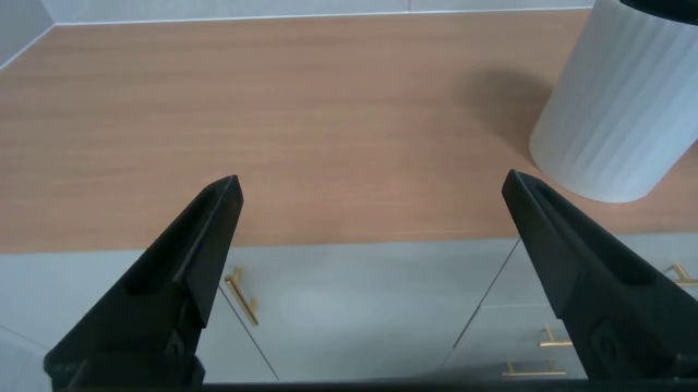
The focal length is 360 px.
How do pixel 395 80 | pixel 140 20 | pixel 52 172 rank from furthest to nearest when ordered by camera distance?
pixel 140 20 > pixel 395 80 > pixel 52 172

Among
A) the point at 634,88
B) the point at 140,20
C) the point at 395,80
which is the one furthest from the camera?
the point at 140,20

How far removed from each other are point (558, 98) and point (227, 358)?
0.803m

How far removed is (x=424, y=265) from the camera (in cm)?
45.8

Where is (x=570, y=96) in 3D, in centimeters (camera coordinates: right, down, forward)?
(24.5, -11.5, 38.9)

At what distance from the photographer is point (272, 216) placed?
1.337 feet

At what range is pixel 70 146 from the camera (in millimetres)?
489

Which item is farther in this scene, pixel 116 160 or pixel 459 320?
pixel 459 320

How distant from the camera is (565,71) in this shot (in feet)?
1.317

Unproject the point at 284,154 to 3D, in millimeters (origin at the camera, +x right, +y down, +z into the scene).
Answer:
(-89, -62, 475)

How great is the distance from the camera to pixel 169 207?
0.416 meters

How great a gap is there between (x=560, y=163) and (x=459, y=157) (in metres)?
0.118

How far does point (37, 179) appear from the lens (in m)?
0.450

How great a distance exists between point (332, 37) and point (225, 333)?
0.616m

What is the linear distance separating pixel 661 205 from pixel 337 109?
438 millimetres

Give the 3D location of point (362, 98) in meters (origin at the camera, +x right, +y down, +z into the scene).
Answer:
(0.020, -0.161, 0.561)

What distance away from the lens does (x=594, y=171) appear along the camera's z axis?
0.398 metres

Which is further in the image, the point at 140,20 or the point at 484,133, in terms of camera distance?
the point at 140,20

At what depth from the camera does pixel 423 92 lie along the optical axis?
574 millimetres

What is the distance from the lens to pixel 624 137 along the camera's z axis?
1.181ft

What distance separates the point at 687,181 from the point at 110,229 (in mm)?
713

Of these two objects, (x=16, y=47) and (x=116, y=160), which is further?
(x=16, y=47)

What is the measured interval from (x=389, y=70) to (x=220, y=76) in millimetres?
293
